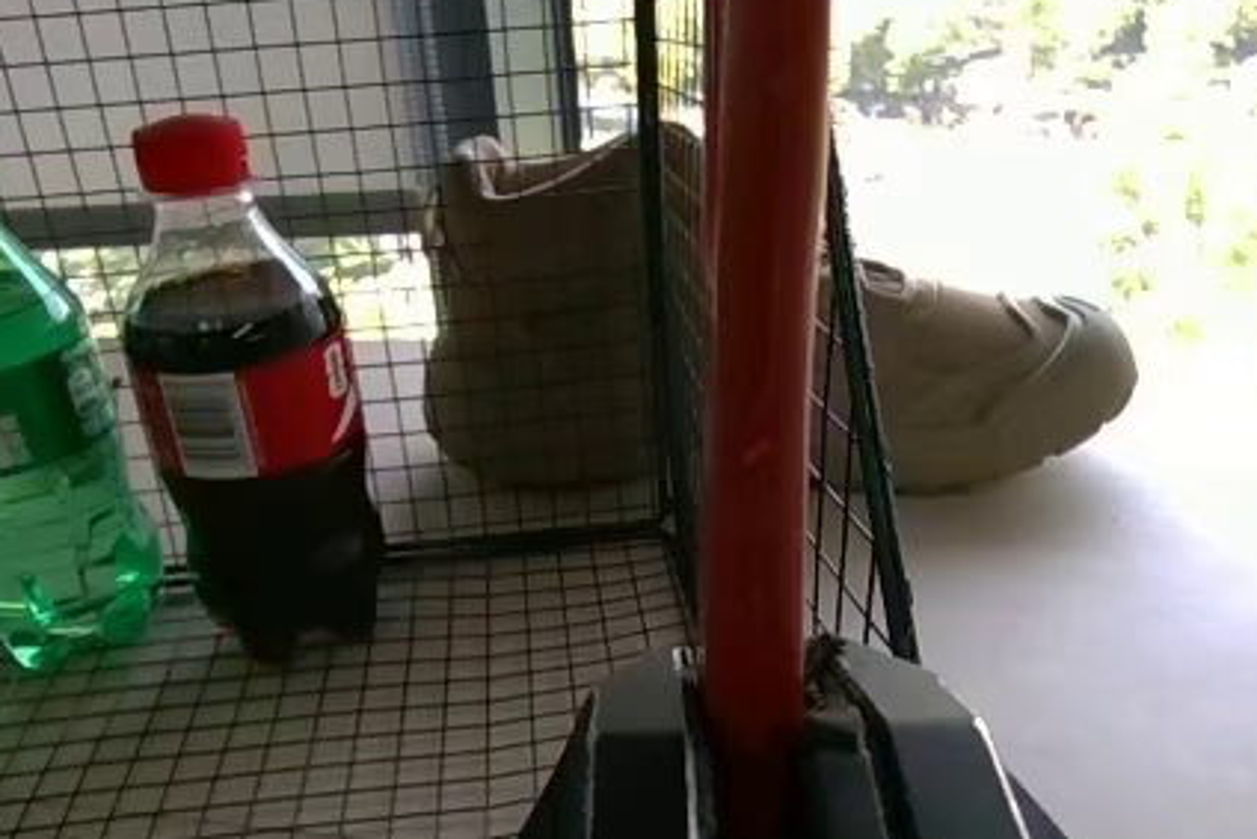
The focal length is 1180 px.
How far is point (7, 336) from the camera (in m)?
0.32
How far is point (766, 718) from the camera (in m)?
0.08
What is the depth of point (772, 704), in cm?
8.1
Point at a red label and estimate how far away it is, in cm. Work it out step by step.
Location: (265, 419)
Endpoints: (145, 429), (356, 395)
Apparent span = sqrt((356 - 145)^2 + (429 - 395)^2) = 214 px
Real span ≈ 5.8 cm
Distance = focal length * real span / apparent span = 1180 * 5.8 / 214 = 32.0 cm
